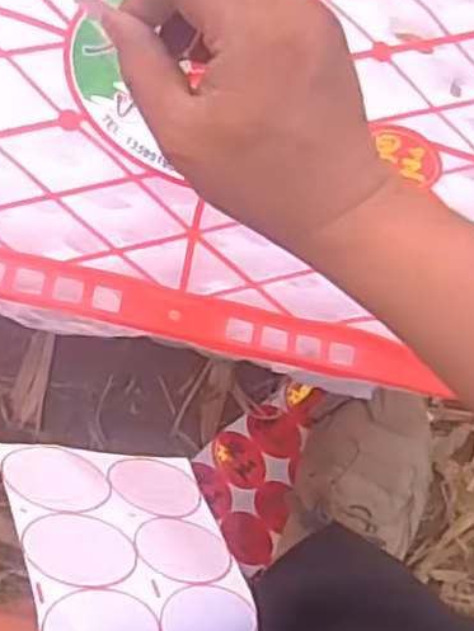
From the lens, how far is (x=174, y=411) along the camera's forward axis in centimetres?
68.8

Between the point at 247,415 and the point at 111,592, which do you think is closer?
the point at 111,592

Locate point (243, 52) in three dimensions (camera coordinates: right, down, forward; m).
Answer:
(0.002, -0.095, 0.304)

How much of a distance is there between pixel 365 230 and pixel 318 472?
354mm

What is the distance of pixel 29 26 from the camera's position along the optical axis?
1.458 feet

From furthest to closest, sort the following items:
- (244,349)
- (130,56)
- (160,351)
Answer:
(160,351) > (244,349) > (130,56)

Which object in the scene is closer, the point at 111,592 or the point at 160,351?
the point at 111,592

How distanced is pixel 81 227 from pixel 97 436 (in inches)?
10.40

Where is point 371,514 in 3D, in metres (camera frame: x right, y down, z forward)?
(0.107, 0.159, 0.659)

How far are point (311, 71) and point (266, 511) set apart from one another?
18.59 inches

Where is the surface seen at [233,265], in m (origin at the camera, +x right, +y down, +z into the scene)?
(-0.003, -0.029, 0.482)

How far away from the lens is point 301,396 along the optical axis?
711mm

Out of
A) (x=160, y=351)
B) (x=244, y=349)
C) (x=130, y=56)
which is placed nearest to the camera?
(x=130, y=56)

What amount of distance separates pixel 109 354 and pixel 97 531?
0.305 m

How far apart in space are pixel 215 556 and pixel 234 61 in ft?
0.788

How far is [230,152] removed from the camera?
0.321m

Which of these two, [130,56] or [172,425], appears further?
[172,425]

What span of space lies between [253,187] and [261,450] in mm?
413

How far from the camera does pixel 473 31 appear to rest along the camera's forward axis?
1.649 feet

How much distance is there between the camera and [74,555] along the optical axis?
0.358 meters

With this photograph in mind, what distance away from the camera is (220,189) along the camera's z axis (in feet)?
1.097

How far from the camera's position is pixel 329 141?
1.062ft

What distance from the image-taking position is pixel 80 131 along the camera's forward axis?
45.7 cm
